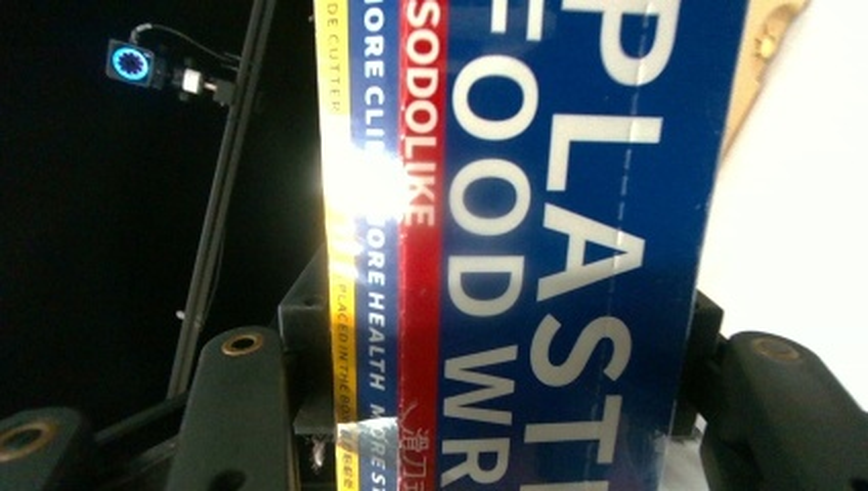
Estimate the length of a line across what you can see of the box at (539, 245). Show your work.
Physical size ≈ 5.5 cm
Edge pixels: (328, 245), (701, 245)
Size in pixels = 701 - 328 = 373 px
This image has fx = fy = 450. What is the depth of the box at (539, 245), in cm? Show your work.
Depth = focal length × physical size / size in pixels = 450 × 5.5 / 373 = 6.6 cm
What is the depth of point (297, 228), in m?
1.09
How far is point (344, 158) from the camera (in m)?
0.06
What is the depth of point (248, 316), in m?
1.10
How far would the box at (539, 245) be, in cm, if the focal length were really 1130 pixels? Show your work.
Depth = focal length × physical size / size in pixels = 1130 × 5.5 / 373 = 16.7 cm
